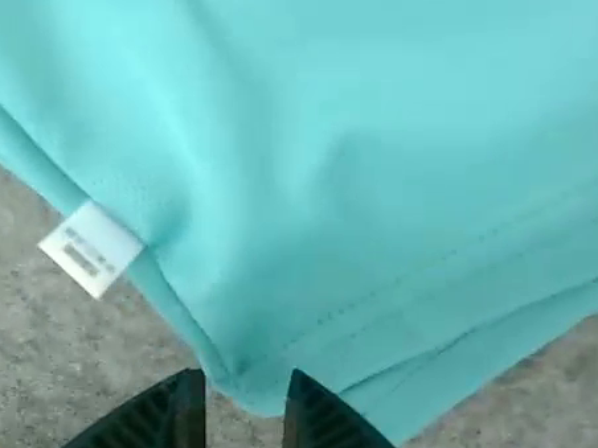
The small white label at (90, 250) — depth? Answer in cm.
13.4 centimetres
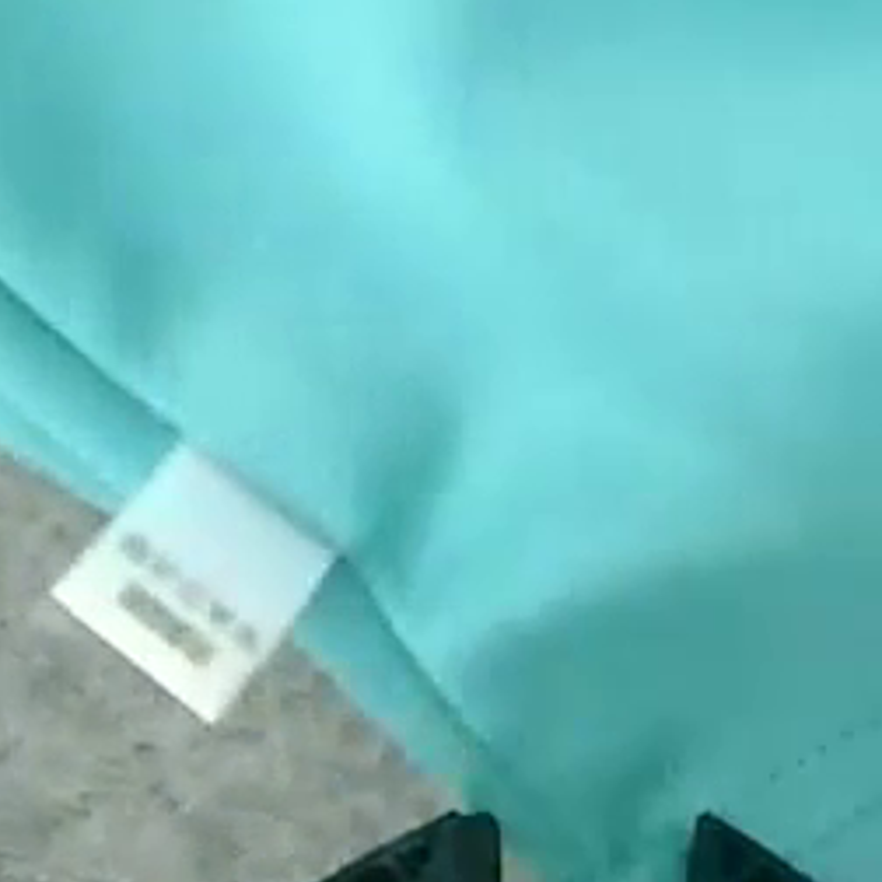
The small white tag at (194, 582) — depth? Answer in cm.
12.5 centimetres
